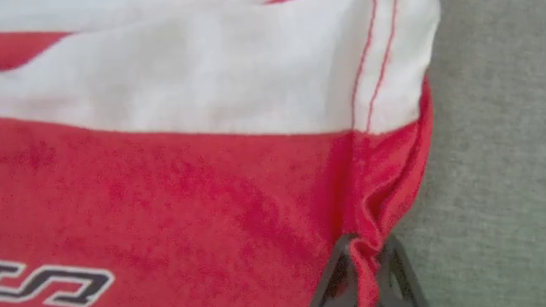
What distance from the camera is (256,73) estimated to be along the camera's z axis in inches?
4.19

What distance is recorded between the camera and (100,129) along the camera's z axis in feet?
0.387

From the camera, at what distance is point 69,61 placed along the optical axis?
11.8 cm

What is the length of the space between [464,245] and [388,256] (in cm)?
2.8

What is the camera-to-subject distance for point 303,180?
0.100 meters

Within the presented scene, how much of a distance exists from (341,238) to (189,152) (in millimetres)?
45

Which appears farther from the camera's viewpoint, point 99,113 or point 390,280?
point 99,113

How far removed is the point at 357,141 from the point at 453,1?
2.39 inches

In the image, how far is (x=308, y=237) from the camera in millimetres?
97

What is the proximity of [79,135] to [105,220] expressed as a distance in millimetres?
24

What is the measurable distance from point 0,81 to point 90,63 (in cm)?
2.7

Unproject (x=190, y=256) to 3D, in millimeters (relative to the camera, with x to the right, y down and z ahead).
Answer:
(-19, 24, 103)

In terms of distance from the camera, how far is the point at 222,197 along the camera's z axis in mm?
106

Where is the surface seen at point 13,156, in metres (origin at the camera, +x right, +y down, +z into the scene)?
(-0.065, 0.001, 0.121)

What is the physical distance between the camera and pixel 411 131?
97 millimetres

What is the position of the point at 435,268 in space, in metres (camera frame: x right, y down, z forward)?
(0.040, 0.029, 0.096)

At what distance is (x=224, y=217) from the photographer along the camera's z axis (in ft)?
0.341

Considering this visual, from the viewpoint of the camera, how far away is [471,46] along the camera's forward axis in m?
0.116

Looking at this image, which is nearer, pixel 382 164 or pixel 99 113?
pixel 382 164

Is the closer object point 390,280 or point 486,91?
point 390,280

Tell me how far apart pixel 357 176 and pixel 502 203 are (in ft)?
0.131
